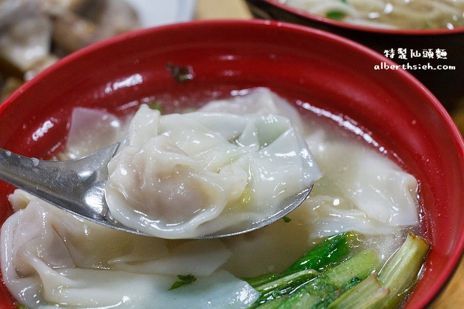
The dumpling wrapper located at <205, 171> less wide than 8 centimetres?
Yes

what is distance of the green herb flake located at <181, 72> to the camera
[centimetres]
27.0

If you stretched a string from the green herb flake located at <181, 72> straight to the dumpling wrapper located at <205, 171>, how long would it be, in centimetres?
6.6

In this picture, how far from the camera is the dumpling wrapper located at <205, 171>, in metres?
0.217

